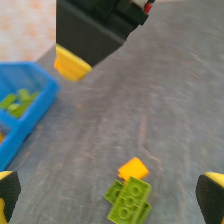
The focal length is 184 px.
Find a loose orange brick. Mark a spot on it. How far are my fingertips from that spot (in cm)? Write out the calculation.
Where the fingertips would meet: at (108, 180), depth ≈ 9.4 cm
Loose orange brick: at (133, 168), depth ≈ 29.9 cm
Forward = object depth - fingertip depth = 29.9 - 9.4 = 20.5 cm
Right of the fingertips ≈ 4.3 cm
Down from the fingertips ≈ 5.6 cm
Total distance = √(forward² + right² + down²) = √(20.5² + 4.3² + 5.6²) = 21.7 cm
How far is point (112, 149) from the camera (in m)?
0.353
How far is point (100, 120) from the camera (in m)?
0.409
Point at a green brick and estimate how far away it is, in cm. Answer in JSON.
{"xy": [129, 200], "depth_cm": 24.6}
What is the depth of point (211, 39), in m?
0.470
